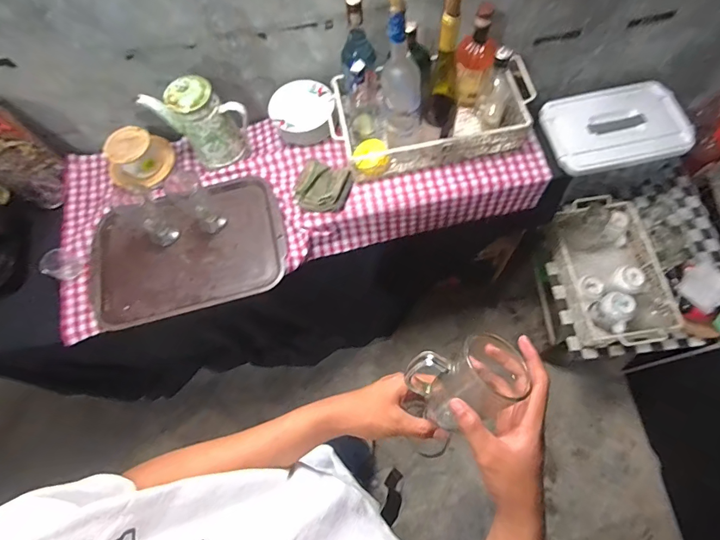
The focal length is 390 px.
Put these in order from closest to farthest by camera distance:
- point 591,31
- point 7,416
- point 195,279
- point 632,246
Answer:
point 195,279 → point 591,31 → point 632,246 → point 7,416

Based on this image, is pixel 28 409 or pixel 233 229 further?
pixel 28 409

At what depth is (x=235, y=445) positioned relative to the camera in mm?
410

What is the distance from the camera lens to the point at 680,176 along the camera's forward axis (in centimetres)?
123.6

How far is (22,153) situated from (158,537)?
3.459 feet

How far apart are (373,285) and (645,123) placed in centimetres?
103.4

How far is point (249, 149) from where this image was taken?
100.9 cm

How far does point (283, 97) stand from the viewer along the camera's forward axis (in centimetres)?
95.1

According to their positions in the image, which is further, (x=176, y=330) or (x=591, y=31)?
(x=176, y=330)

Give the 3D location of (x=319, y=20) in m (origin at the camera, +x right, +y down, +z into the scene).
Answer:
(-0.087, -0.545, 0.853)

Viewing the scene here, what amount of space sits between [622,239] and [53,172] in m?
1.572

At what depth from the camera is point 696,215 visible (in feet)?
3.931

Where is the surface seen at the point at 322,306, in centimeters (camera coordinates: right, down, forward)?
(-15.1, 15.0, 161.5)

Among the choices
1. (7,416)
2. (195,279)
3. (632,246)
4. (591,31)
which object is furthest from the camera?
(7,416)

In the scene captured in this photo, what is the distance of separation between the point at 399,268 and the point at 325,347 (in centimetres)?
44.5

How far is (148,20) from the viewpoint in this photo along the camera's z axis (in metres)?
0.791

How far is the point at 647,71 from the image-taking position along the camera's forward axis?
111.5 cm

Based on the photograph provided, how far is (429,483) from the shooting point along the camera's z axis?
133.4 cm

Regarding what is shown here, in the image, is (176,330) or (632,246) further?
(176,330)

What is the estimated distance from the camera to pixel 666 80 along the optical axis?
1142 millimetres

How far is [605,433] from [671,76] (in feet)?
3.881

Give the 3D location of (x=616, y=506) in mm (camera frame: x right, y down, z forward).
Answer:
(880, 807, 1290)

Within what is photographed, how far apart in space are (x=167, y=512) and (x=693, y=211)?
5.148 ft
